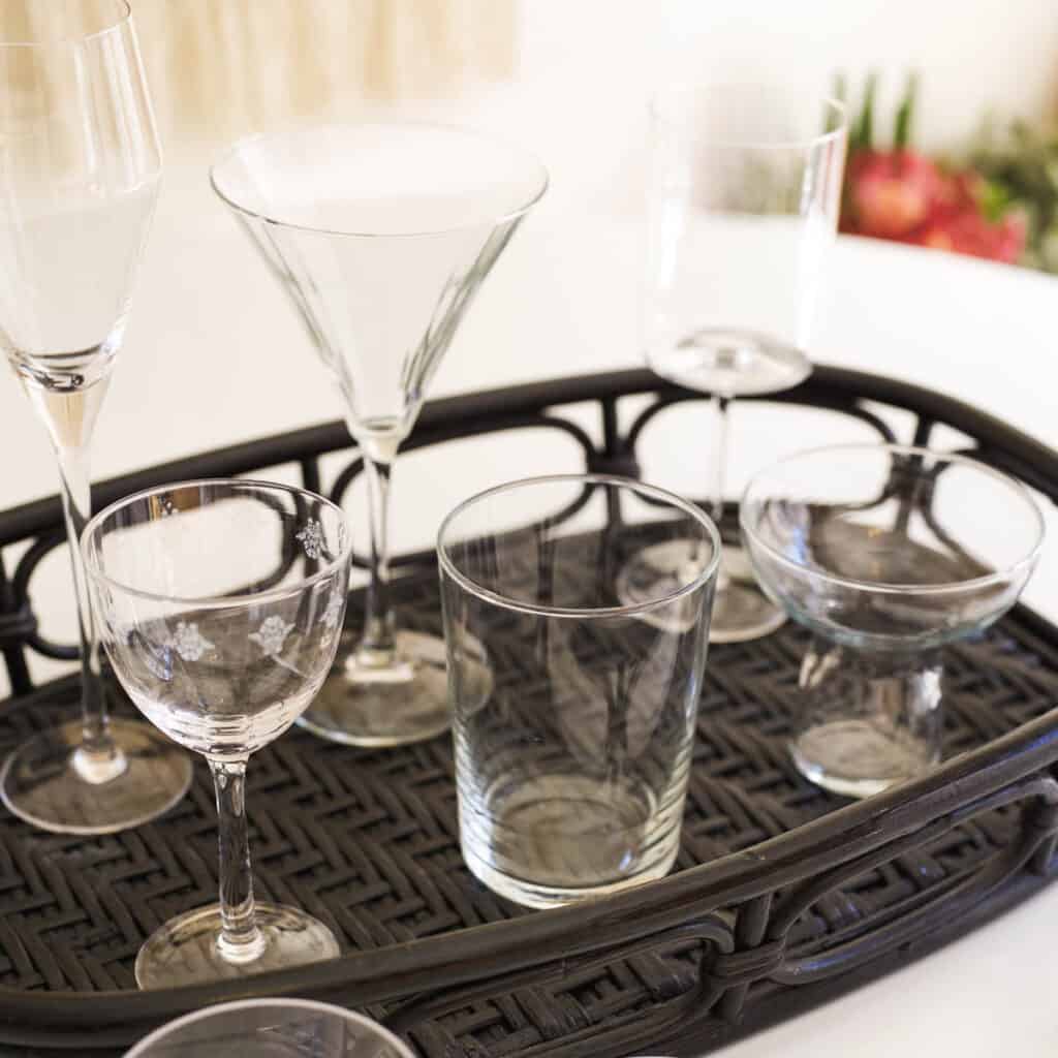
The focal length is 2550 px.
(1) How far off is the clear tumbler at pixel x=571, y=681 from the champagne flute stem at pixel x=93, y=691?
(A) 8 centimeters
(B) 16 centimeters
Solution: B
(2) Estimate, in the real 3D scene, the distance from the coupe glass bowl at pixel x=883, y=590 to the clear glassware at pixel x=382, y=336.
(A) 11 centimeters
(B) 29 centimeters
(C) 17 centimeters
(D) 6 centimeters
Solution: C
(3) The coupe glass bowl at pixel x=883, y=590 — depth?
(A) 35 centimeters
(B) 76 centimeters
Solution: B
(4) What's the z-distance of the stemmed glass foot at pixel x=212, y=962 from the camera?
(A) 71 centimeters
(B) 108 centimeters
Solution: A
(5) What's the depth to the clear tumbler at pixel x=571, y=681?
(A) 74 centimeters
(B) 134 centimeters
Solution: A
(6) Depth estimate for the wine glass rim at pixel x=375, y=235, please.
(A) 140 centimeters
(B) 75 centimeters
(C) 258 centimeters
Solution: B
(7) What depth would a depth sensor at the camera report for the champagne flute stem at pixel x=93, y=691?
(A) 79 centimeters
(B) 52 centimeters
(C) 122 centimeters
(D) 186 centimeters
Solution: A
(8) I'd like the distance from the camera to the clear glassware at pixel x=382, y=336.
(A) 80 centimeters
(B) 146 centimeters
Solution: A
